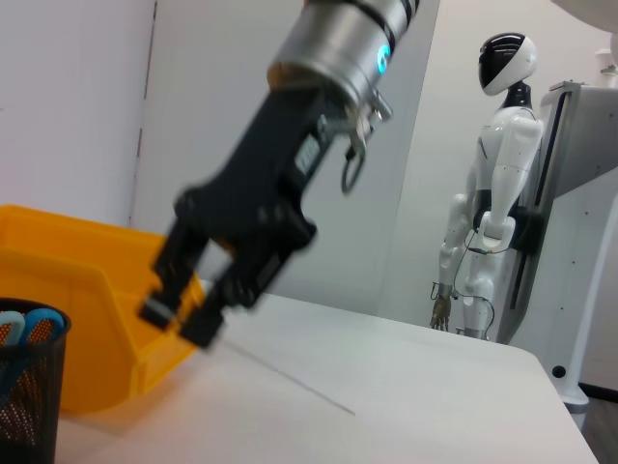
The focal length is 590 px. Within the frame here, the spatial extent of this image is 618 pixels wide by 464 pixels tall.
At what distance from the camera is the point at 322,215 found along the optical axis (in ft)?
2.818

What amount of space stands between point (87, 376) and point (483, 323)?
1567 millimetres

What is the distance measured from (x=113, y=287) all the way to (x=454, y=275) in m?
1.667

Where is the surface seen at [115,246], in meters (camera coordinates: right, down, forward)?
(-0.172, 0.012, 0.545)

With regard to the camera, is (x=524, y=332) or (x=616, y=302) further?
(x=616, y=302)

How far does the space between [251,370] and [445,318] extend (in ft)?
6.162

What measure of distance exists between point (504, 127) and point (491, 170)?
0.498 ft

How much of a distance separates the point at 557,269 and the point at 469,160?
28.68 inches

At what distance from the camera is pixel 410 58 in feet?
2.655

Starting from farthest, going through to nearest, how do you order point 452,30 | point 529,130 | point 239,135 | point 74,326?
1. point 452,30
2. point 529,130
3. point 239,135
4. point 74,326

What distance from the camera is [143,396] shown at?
0.491 metres

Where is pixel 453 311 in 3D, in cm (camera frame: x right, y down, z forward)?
(58.9, 30.3, 230.7)

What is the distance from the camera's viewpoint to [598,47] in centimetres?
235.3

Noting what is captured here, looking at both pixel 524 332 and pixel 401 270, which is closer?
pixel 524 332

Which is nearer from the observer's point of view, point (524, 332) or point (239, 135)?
point (239, 135)

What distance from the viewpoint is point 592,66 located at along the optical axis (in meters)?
2.365

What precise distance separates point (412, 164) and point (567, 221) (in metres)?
0.794

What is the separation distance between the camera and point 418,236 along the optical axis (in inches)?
101.26

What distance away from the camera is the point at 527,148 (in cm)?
183.8

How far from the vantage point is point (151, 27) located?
0.866m

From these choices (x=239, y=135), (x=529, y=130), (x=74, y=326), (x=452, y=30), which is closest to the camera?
(x=74, y=326)

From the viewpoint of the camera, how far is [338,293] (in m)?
0.869

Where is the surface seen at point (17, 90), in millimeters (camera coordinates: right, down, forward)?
(-284, -144, 594)
